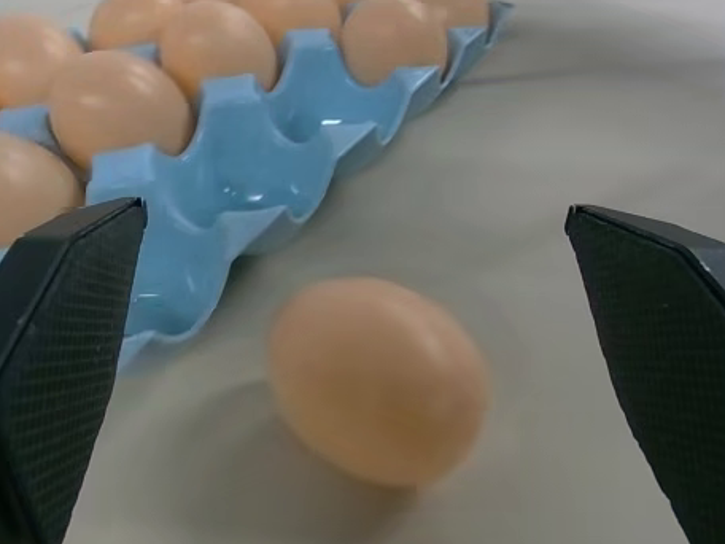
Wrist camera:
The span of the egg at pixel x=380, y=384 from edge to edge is 49 mm.
